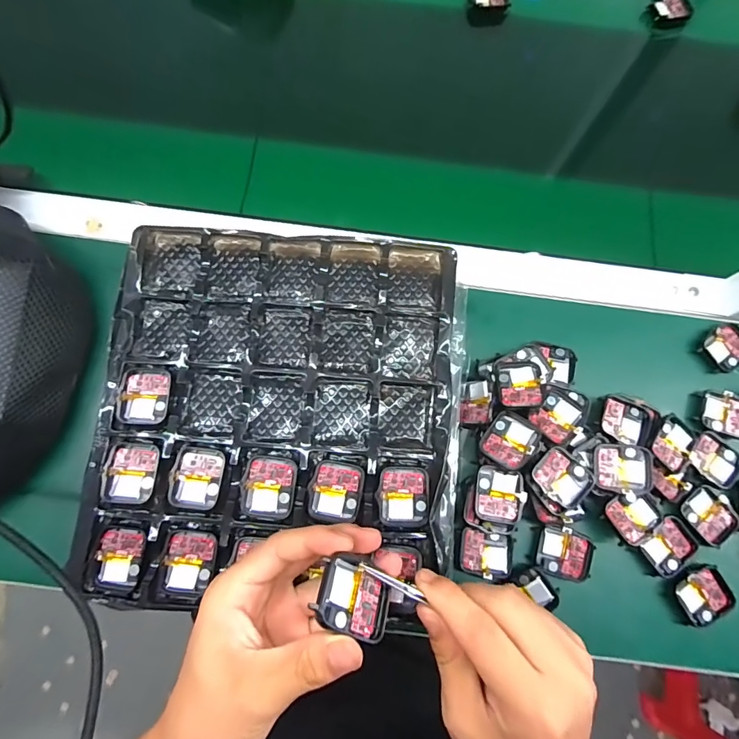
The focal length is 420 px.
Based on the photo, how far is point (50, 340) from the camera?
334mm

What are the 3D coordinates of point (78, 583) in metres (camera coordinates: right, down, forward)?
(-0.200, 0.147, 0.289)

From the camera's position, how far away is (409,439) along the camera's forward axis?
0.31 m

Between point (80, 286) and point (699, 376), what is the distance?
0.55 metres

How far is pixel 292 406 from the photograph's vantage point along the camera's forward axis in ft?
1.04

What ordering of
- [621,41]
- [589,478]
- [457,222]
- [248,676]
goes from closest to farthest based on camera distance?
[248,676]
[589,478]
[621,41]
[457,222]

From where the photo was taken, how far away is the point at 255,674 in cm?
20.5

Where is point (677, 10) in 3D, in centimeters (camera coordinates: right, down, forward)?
(35.4, -41.3, 48.3)

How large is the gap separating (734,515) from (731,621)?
8.5 cm

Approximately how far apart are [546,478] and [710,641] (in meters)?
0.18

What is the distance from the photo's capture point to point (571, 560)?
1.105 feet

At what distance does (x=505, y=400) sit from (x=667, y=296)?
202 mm

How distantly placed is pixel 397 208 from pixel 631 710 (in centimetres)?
124.8

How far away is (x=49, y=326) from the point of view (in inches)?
13.15

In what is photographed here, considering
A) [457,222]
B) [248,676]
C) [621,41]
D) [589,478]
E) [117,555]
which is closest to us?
[248,676]

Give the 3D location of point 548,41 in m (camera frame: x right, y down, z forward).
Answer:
(0.268, -0.492, 0.629)

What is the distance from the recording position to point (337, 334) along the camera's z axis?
0.34m

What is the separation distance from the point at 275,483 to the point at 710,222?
99.5 centimetres

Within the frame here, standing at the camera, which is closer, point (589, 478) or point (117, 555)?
point (117, 555)

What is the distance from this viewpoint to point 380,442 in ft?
1.03

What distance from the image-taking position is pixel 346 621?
0.696 feet

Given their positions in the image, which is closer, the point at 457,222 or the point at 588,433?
the point at 588,433

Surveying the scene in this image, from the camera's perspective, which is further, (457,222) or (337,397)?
(457,222)
